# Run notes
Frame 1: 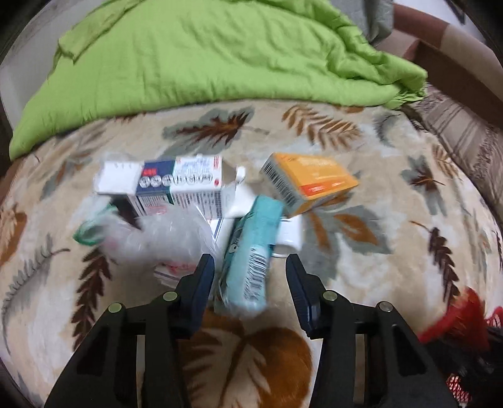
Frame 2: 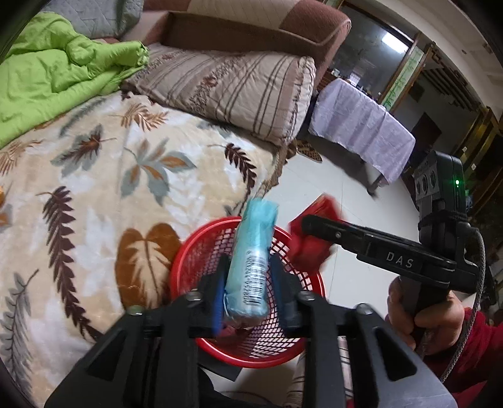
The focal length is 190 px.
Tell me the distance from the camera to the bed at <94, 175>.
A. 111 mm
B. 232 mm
B
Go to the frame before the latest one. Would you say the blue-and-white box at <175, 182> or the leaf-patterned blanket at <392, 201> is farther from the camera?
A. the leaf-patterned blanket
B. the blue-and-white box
A
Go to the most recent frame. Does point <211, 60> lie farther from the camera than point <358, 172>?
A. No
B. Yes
A
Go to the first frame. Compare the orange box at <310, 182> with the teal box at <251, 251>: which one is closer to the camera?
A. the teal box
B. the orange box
A
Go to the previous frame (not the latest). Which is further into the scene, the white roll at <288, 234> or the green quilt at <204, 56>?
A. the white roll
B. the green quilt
B
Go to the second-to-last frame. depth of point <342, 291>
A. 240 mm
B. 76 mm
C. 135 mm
C
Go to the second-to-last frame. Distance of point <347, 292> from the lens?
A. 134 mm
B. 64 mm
A
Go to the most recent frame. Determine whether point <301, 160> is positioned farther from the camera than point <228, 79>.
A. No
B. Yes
B
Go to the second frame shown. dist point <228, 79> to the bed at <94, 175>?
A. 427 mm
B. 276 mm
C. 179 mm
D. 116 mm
A
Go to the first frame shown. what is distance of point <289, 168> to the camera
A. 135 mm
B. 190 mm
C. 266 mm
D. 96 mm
A
